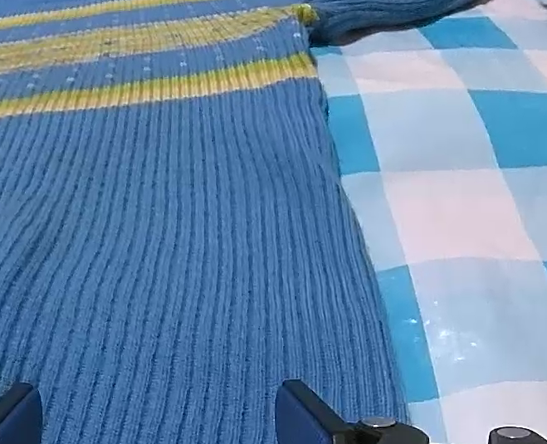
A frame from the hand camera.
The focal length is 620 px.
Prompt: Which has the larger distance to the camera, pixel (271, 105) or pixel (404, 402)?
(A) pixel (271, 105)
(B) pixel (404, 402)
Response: (A)

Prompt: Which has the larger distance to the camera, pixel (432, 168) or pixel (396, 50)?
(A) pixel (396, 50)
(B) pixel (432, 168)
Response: (A)

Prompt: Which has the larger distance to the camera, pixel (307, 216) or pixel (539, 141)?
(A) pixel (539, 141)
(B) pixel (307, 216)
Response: (A)

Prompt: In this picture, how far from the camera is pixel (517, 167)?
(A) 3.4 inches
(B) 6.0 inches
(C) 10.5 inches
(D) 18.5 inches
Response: (C)

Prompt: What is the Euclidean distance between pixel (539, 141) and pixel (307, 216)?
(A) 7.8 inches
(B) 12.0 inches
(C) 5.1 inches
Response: (C)

